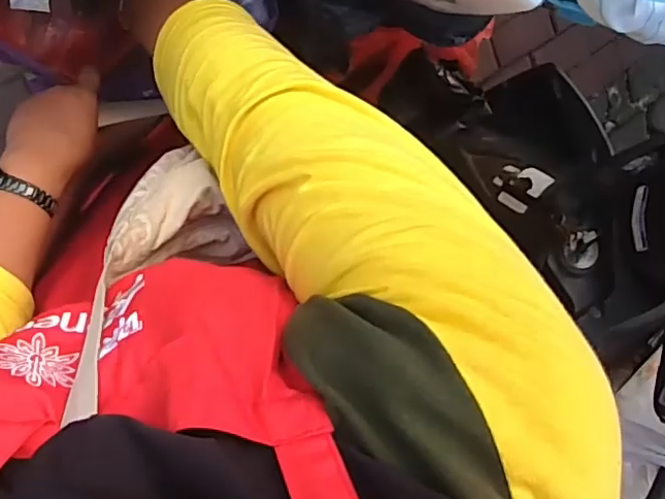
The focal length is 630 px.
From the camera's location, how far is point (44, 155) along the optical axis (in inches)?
17.83

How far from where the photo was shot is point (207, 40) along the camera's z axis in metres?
0.424

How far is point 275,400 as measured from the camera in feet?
0.764

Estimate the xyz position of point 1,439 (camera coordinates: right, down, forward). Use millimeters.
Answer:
(-132, 87, 235)

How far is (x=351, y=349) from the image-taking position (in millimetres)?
229

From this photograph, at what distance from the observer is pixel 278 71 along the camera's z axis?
15.43 inches

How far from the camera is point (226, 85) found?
1.308 ft

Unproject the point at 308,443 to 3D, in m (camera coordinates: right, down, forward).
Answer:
(-0.004, 0.068, 0.218)

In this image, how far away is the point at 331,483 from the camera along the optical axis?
0.207m

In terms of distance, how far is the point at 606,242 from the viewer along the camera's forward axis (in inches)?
27.77

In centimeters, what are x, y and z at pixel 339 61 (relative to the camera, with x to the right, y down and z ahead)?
(1.7, -25.2, 84.8)

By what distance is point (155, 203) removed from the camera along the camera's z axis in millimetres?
393
